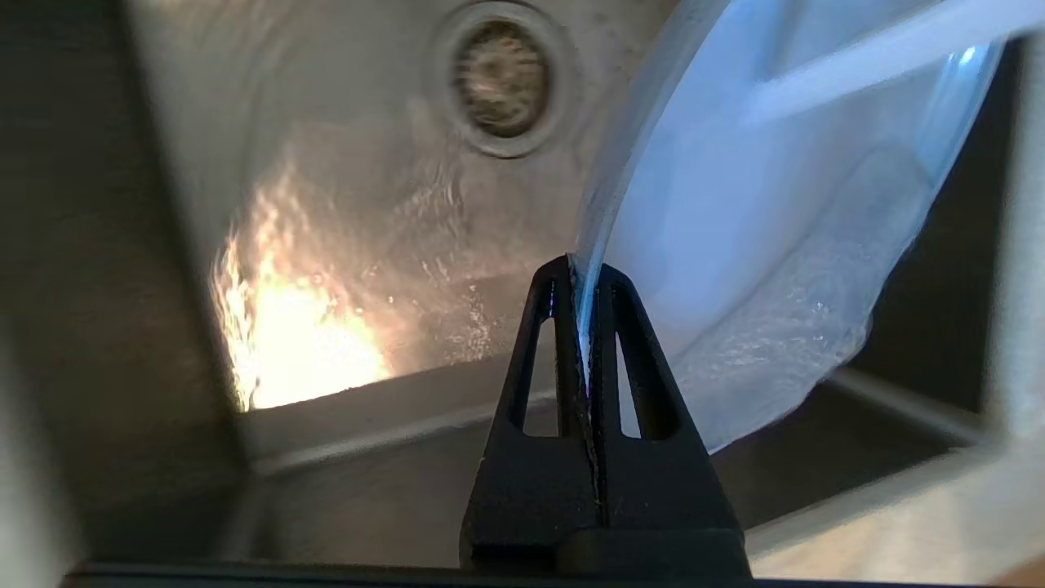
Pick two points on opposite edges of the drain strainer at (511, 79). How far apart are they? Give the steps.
Actual size ≈ 11.7 cm
Edge pixels: (433, 79), (574, 79)
Size in pixels = 574 - 433 = 141 px
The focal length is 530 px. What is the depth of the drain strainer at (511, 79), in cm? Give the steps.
Distance = focal length * actual size / size in pixels = 530 * 11.7 / 141 = 44.0 cm
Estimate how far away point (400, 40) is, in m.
0.39
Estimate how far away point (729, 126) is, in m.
0.16
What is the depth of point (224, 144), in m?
0.36
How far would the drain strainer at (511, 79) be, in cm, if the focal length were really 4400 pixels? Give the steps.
Distance = focal length * actual size / size in pixels = 4400 * 11.7 / 141 = 365.1 cm
